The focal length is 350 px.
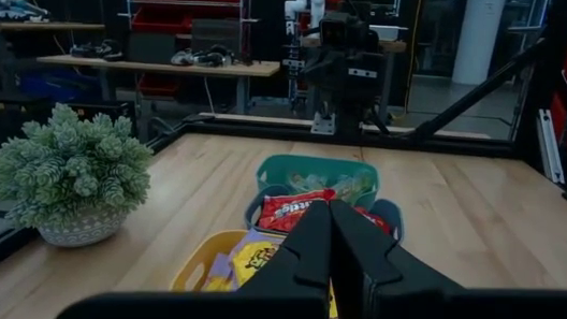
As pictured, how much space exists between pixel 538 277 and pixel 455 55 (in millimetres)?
4496

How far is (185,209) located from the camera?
47.1 cm

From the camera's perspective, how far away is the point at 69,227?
1.161ft

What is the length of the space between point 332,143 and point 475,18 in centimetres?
428.1

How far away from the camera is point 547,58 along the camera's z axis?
2.082 ft

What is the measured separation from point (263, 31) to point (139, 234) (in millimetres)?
3433

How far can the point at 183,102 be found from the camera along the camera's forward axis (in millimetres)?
3164

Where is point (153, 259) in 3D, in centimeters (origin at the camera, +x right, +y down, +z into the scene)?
(-13.8, 10.6, 37.1)

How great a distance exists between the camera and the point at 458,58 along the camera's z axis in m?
4.220

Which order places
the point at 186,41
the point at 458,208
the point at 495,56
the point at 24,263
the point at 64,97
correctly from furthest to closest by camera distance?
the point at 495,56 > the point at 186,41 > the point at 64,97 > the point at 458,208 > the point at 24,263

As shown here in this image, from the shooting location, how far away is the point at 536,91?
2.162ft

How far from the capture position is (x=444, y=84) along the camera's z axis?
432.6 centimetres

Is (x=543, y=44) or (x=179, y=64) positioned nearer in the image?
(x=543, y=44)

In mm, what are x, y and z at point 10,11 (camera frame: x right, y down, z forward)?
(-2465, -1337, 3151)

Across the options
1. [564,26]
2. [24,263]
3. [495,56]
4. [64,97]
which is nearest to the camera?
[24,263]

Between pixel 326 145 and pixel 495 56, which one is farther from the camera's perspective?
pixel 495 56

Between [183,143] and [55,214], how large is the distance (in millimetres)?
403

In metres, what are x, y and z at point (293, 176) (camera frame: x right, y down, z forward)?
(0.014, 0.024, 0.480)

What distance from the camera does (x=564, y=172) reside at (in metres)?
0.623

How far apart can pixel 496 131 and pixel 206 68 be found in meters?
2.729

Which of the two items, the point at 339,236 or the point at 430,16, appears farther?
the point at 430,16

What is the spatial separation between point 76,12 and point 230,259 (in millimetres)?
4381

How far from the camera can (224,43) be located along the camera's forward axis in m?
3.073
